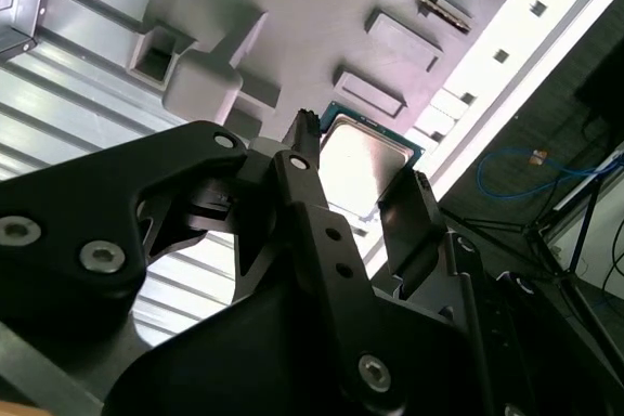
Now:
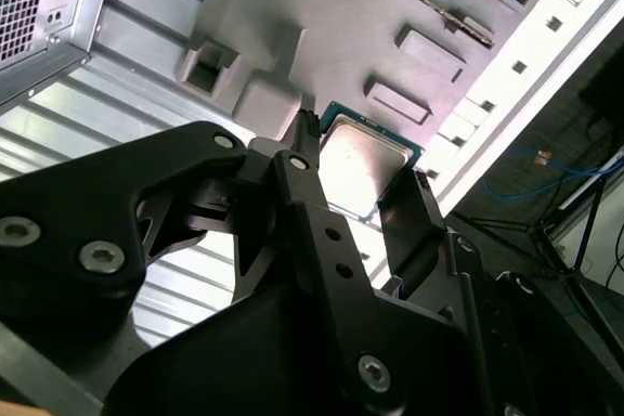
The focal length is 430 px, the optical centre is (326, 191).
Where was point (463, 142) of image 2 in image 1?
[442, 137]
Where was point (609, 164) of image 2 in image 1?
[605, 163]
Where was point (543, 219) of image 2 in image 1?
[538, 220]
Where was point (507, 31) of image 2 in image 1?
[486, 16]
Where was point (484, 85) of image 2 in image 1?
[464, 75]
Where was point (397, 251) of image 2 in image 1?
on the gripper
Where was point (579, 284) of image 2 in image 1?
[574, 286]
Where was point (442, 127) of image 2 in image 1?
[419, 120]
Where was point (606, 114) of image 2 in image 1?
[602, 112]
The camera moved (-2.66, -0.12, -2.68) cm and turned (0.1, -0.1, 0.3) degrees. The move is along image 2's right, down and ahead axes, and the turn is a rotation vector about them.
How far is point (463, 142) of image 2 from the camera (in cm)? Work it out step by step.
In image 1: (442, 137)
Lens distortion: small
Corrected for the turn = (442, 137) rotated by (-0.1, 0.1, -0.3) degrees = (442, 137)
Shift in x = 442 − 463 = -21 px
Pixels from centre = 442 − 326 = 116 px
Depth = (focal length × move right − pixels from centre × move ahead) / shift = (430 × (-2.66) − 116 × (-2.68)) / (-21) = (-1143.8 − (-310.88)) / (-21) = -832.92 / (-21) = 39.7 cm
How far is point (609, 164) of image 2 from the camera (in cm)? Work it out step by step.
In image 1: (605, 163)
Lens distortion: small
Corrected for the turn = (605, 163) rotated by (-0.1, 0.1, -0.3) degrees = (606, 162)
Shift in x = 606 − 609 = -3 px, too small to triangulate
Depth ≈ 108.2 cm
